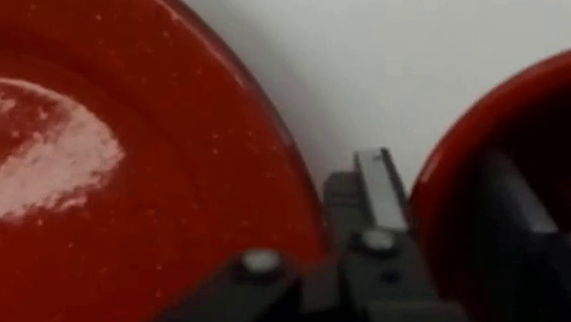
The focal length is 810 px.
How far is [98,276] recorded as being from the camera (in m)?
0.28

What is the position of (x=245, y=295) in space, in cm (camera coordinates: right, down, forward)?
(-0.6, 1.9, 11.3)

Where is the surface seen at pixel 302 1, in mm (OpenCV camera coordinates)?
(5, -48, 243)

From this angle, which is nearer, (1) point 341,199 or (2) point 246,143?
(1) point 341,199

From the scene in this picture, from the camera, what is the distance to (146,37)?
0.769 ft

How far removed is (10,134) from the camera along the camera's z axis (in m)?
0.28

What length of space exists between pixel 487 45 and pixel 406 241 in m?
0.12

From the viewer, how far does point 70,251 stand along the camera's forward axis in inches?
10.91

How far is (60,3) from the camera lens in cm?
24.5

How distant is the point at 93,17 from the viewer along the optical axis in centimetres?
24.2

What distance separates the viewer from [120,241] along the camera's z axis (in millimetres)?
270

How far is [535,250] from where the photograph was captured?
0.14 meters

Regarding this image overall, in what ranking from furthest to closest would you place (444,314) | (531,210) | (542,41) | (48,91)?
(48,91), (542,41), (531,210), (444,314)

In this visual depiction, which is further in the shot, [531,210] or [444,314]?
[531,210]

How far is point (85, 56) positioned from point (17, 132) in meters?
0.05

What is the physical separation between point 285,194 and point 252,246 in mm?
21

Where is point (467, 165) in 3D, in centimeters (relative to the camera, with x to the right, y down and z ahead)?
(3.7, 0.1, 16.6)

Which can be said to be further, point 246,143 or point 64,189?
point 64,189

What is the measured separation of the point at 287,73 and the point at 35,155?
94mm

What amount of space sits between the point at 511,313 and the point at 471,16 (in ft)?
0.35

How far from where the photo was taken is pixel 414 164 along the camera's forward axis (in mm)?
240

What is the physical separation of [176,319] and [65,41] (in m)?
0.16

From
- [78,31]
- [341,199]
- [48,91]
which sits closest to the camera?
[341,199]
